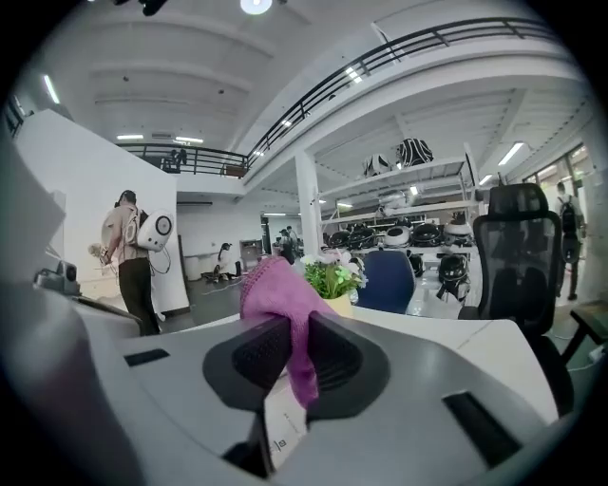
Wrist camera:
**Could you tell me how far apart the spot at (205,213) and the spot at (326,154) really are?
1. 20.1 ft 2. 13.4 ft**
2

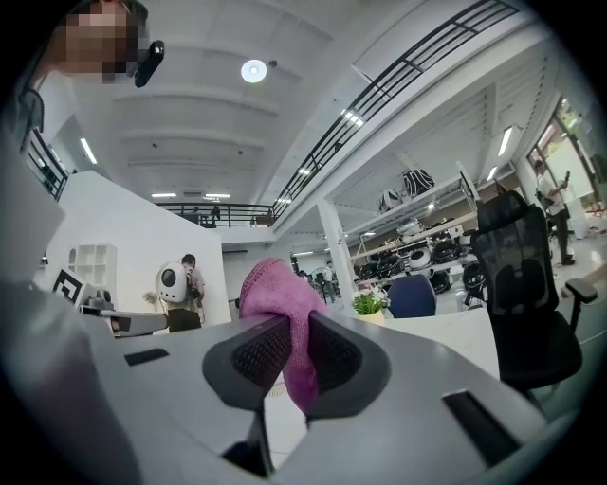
**Could you tell me how far apart the spot at (302,221) and the spot at (249,173) really are?
1. 15.3 ft 2. 10.3 ft 3. 6.9 ft 4. 4.7 ft**
1

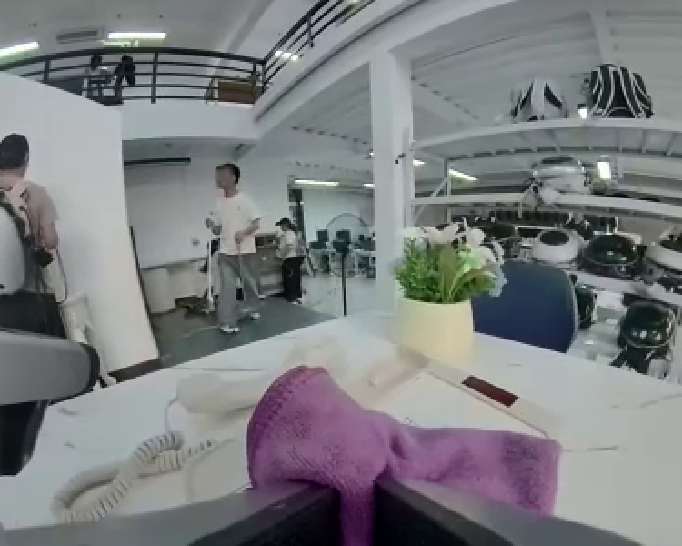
**Could you tell me how far apart the spot at (404,317) and the spot at (164,352) really are?
1. 13.3 ft 2. 18.6 ft 3. 9.4 ft**
3

